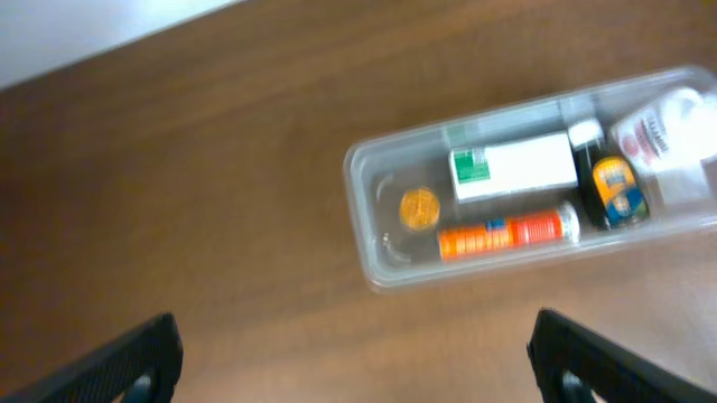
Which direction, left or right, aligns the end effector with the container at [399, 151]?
Right.
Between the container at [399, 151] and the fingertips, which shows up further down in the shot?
The fingertips.
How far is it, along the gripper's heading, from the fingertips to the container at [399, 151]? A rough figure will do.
272 mm.
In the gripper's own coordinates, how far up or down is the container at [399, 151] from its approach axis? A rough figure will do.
40 mm down.
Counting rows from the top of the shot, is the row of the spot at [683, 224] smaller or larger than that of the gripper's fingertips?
Smaller.
